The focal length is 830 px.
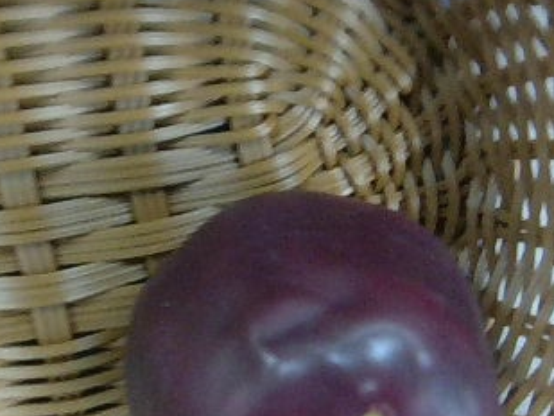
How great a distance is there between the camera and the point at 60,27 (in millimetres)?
193

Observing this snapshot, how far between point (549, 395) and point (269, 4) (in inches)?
4.82

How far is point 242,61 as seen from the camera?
0.682ft

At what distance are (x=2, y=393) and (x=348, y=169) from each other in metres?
0.107

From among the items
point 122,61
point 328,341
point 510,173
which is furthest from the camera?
point 510,173

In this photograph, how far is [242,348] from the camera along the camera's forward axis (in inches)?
6.07

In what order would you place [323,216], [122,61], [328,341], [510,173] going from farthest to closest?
1. [510,173]
2. [122,61]
3. [323,216]
4. [328,341]

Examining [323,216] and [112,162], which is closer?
[323,216]

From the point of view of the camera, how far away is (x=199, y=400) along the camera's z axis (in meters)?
0.156

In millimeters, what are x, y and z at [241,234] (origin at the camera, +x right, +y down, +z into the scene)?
(-7, 5, 173)

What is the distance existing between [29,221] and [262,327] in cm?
7.5

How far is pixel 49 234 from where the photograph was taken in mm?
200

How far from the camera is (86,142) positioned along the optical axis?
19.9 centimetres

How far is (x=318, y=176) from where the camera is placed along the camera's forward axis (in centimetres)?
22.1

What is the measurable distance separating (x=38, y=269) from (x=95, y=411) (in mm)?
42

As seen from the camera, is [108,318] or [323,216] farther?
[108,318]

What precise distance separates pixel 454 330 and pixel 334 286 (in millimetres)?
24

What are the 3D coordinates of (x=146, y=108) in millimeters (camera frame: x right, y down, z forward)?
(-32, -24, 202)

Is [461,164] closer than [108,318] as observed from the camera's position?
No

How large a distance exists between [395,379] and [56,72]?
0.347 feet

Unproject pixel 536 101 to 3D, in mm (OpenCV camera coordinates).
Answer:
(64, -26, 214)

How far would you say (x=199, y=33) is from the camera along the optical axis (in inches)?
8.01

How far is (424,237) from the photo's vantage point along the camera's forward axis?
7.06 inches
